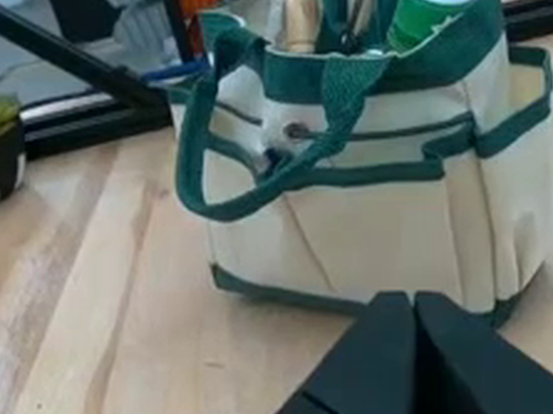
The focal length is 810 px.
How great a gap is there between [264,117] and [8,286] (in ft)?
0.899

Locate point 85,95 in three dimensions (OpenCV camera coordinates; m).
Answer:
(-0.195, -0.116, 0.835)

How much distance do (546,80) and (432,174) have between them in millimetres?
71

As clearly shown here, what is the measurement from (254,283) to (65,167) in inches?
14.26

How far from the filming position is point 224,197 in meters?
0.369

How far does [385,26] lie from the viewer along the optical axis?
1.099 feet

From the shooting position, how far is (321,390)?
0.247 ft

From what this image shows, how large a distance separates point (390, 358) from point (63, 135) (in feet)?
2.310

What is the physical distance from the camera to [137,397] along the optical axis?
0.389m

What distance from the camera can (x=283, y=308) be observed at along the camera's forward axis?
42.6cm

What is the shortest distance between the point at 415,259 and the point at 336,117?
79mm

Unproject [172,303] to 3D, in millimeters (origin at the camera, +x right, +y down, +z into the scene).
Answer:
(-58, 54, 459)

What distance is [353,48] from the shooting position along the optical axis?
0.348 meters

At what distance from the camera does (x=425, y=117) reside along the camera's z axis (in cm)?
30.3

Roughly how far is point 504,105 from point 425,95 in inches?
1.61

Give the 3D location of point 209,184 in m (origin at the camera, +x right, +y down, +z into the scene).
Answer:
(-0.030, -0.011, 0.375)

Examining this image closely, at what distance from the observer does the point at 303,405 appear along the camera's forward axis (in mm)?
73

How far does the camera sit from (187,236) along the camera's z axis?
53.4 cm
